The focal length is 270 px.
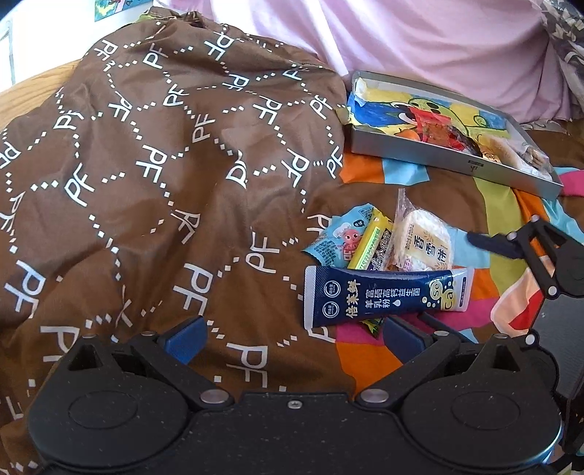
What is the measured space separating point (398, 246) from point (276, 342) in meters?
0.130

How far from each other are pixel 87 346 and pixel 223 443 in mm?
67

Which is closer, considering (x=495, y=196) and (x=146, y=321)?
(x=146, y=321)

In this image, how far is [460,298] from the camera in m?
0.218

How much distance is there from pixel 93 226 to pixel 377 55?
1.685 ft

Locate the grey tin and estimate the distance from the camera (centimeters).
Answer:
(452, 164), 29.7 centimeters

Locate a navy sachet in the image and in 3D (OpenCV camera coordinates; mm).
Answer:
(383,298), at (67, 35, 198)

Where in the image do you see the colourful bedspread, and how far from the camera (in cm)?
[369, 365], 17.7 cm

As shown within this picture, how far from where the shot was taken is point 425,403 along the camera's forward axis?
0.178 feet

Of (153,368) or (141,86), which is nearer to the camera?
(153,368)

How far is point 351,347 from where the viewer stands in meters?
0.188

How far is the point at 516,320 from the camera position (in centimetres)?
21.1

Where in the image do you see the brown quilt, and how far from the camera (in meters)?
(164, 175), 0.217 meters

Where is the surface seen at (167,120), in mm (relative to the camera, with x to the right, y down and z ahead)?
(-131, -135, 235)

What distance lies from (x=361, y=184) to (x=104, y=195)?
0.273 metres

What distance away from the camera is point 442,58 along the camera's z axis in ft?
1.227

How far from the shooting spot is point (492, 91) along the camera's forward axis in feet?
1.280

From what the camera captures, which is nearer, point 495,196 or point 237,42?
point 237,42

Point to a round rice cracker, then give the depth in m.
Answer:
(425,243), 0.224 m

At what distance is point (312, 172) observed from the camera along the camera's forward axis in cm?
26.9

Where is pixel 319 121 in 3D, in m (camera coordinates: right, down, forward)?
(0.028, -0.147, 0.283)

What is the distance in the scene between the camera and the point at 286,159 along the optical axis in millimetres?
251
